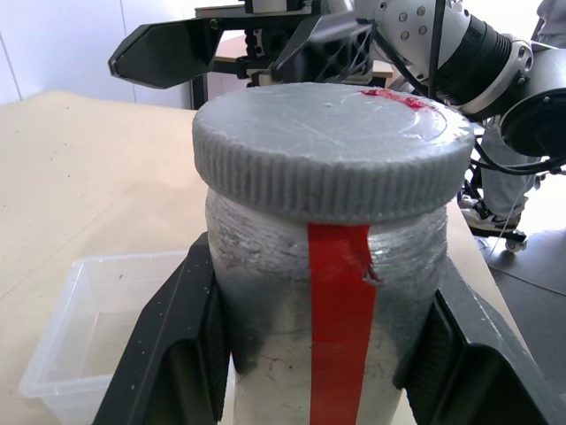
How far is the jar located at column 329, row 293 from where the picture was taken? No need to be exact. 6 cm
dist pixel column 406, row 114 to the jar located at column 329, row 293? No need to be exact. 4 cm
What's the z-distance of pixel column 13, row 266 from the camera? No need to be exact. 32 cm
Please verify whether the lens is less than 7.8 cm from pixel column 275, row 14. no
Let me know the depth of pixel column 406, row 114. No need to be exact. 7 cm
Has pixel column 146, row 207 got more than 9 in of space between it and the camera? yes
